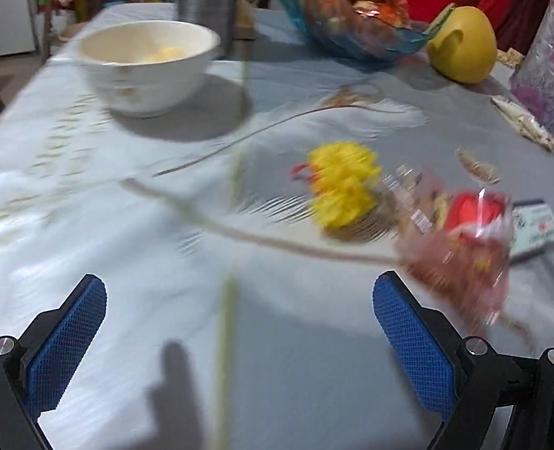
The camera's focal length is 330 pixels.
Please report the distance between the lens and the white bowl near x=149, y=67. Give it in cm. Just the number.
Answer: 17.8
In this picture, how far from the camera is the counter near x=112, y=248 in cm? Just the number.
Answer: 16.0
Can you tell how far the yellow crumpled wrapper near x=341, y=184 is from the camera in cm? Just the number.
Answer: 18.1
